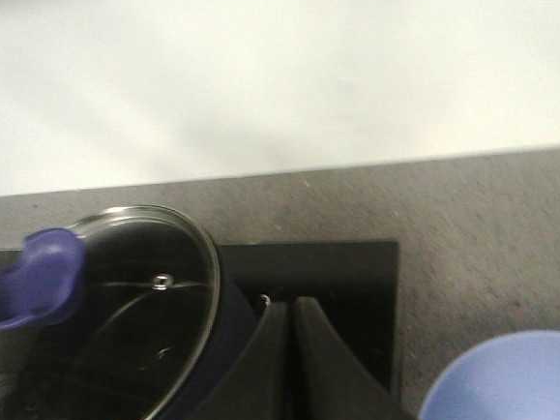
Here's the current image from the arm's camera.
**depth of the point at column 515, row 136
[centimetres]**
~46.8 cm

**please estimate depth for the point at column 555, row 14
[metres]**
~0.376 m

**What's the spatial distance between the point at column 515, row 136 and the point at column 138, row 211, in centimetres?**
~36.6 cm

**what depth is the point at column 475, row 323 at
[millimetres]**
~361 mm

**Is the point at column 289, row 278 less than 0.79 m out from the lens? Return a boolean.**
True

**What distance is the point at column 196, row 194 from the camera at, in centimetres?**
~58.3 cm

